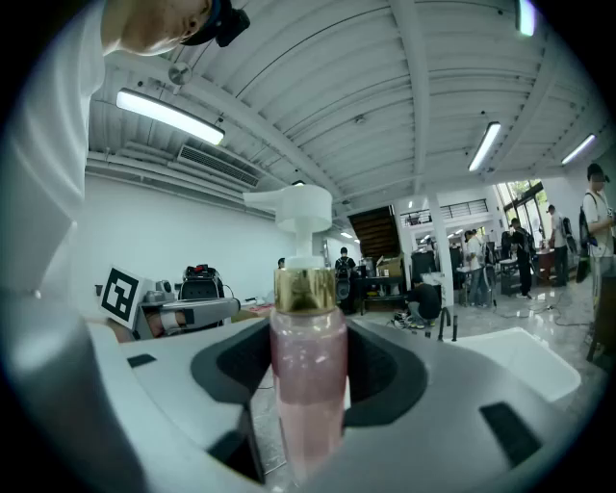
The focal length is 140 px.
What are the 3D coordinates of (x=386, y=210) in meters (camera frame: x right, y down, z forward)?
(2.332, -1.100, 4.082)

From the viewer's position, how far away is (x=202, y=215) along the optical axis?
2.190 m

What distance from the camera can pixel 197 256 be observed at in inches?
80.96

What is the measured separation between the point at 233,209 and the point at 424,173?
396.3cm

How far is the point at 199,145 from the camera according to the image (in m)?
1.488

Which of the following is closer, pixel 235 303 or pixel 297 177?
pixel 235 303

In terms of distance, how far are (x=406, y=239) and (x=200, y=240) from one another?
4853 mm

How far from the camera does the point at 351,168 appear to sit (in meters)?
2.459

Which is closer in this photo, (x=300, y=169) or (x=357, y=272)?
(x=300, y=169)

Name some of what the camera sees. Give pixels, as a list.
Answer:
- pink pump bottle (306, 386)

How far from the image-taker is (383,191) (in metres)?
3.369

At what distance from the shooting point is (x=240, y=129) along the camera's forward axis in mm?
1429

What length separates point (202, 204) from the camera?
2198 mm

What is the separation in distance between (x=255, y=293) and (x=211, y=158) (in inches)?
101.34

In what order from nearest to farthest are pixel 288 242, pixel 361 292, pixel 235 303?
pixel 235 303, pixel 361 292, pixel 288 242

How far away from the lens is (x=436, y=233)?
2.780m

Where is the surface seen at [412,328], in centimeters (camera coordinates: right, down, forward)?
(179.5, 146.5, 202.8)

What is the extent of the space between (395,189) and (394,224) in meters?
1.471
